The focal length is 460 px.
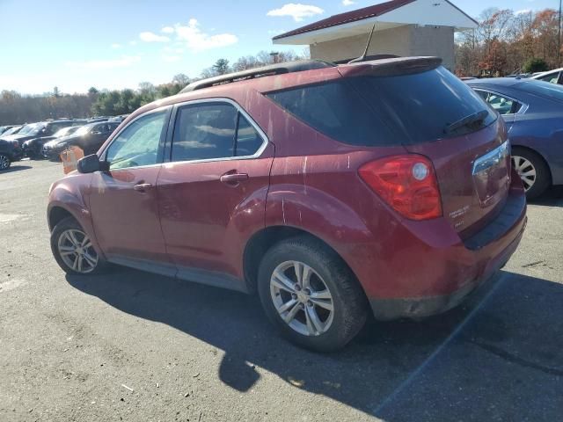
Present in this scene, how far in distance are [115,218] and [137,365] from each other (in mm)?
1494

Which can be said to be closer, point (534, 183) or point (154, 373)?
point (154, 373)

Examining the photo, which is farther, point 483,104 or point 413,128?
point 483,104

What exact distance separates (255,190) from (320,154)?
0.53 metres

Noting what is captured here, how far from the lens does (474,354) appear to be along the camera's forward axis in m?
2.88

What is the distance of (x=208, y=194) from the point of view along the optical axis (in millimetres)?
3332

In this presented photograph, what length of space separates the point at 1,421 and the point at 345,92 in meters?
2.86

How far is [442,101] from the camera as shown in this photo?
117 inches

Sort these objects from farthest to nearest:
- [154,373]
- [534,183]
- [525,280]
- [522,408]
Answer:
1. [534,183]
2. [525,280]
3. [154,373]
4. [522,408]

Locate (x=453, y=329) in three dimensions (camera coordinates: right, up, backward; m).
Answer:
(1.18, -0.81, -3.19)

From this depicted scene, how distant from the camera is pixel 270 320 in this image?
3.31 metres

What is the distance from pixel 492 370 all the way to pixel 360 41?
85.8ft

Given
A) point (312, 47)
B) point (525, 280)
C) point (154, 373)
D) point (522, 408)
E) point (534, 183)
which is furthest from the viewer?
point (312, 47)

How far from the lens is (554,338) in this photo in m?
2.95

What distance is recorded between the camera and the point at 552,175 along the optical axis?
5652 millimetres

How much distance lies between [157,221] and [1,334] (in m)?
1.66

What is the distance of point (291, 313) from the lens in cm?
313

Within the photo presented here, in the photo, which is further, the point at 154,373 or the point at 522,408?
the point at 154,373

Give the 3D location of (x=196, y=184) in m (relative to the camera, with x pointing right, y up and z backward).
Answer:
(-0.62, 0.20, -3.41)

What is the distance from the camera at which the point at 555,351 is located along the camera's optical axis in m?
2.82

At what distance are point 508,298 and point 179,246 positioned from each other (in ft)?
8.43

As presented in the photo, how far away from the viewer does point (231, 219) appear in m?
3.22

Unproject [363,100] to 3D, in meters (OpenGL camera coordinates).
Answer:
(0.48, 0.65, -2.72)
